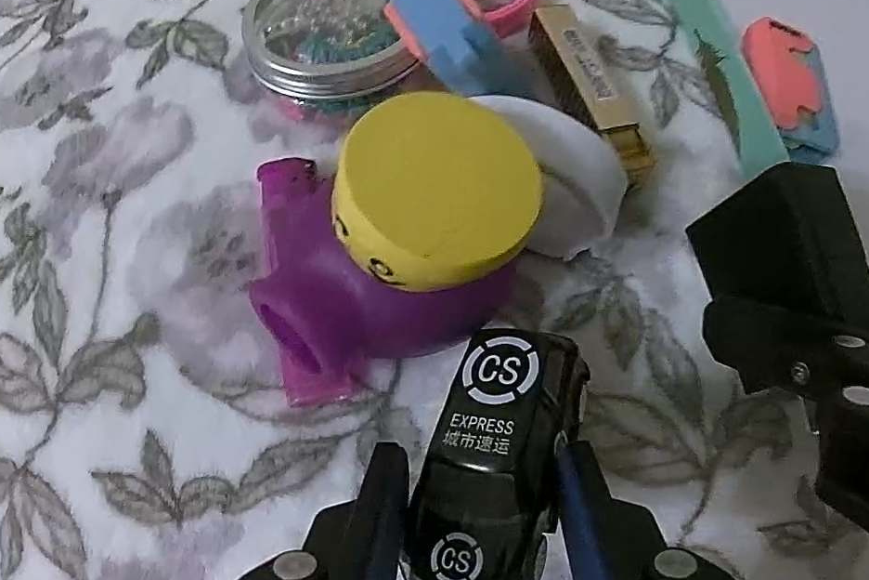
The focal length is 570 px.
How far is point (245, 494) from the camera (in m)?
0.148
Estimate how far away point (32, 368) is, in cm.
15.0
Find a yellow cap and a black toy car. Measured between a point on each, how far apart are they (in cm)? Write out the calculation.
Yellow cap: pixel (434, 178), depth ≈ 11.3 cm
Black toy car: pixel (481, 515), depth ≈ 10.7 cm
Difference across the image ≈ 6.7 cm
Depth difference = 11.3 − 10.7 = 0.6 cm
Distance = √(difference across the image² + depth difference²) = √(6.7² + 0.6²) = 6.7 cm
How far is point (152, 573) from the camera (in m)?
0.136
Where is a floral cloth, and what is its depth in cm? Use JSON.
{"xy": [12, 402], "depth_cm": 14.5}
